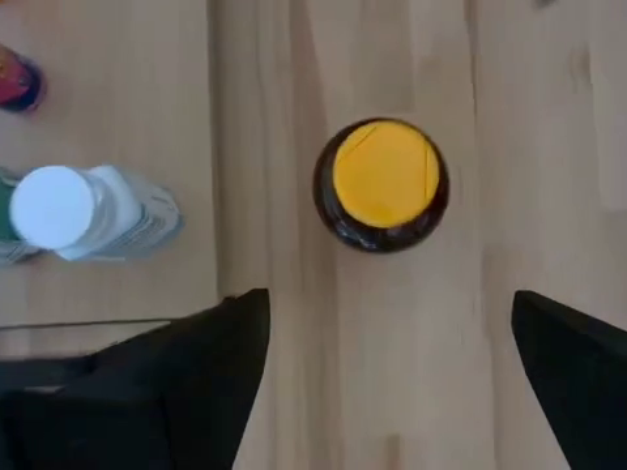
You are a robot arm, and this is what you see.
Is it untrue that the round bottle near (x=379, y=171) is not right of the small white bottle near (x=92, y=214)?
yes
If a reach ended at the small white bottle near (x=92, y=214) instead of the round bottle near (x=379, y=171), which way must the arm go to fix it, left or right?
right
